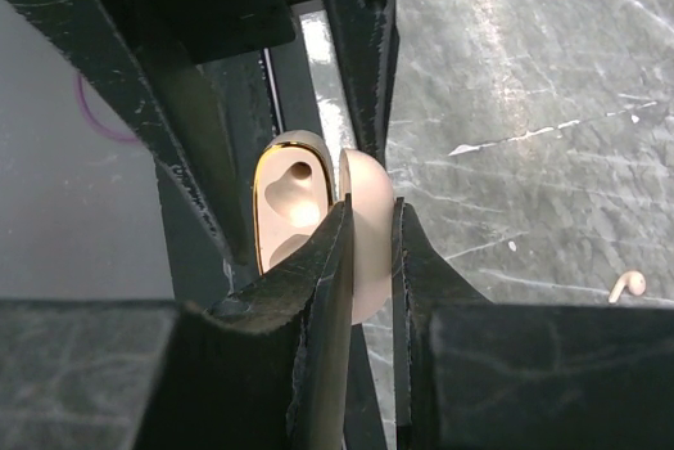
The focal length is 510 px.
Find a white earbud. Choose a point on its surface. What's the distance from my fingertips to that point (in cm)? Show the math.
Where the fingertips would meet: at (373, 215), depth ≈ 14.9 cm
White earbud: at (632, 280), depth ≈ 37.6 cm
Ahead = object depth − fingertip depth = 37.6 − 14.9 = 22.7 cm
Right of the fingertips ≈ 18.5 cm
Down from the fingertips ≈ 7.7 cm
Total distance = √(ahead² + right² + down²) = √(22.7² + 18.5² + 7.7²) = 30.3 cm
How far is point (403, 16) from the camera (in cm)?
45.3
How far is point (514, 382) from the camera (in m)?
0.03
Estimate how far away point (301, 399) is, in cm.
6.4
